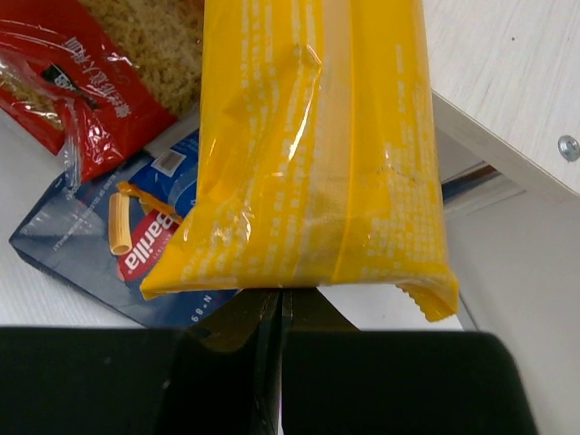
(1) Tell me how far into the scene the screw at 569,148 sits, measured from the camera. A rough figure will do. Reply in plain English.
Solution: Its depth is about 16 cm.
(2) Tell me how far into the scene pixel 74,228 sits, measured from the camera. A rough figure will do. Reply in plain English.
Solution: Its depth is about 37 cm.
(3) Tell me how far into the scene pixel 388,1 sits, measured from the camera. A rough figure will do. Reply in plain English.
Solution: Its depth is about 11 cm.
